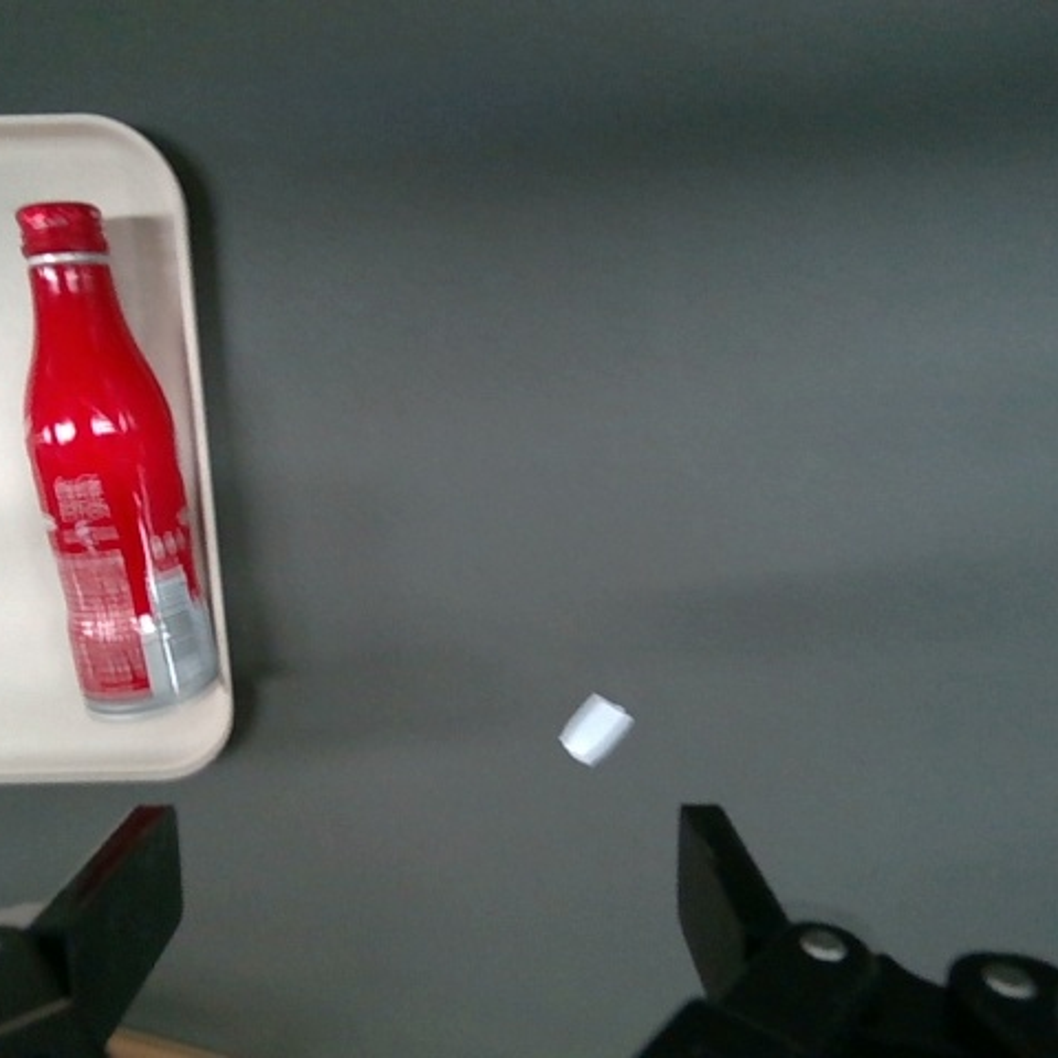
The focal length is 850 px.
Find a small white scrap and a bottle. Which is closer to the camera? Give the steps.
Small white scrap: pixel (591, 732), depth ~ 37.8 cm
Bottle: pixel (113, 497), depth ~ 30.2 cm
Comparison: 30.2 < 37.8
Closer: bottle
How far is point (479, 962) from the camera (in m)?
0.41
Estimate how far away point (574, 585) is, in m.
0.36
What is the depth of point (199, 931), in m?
0.40
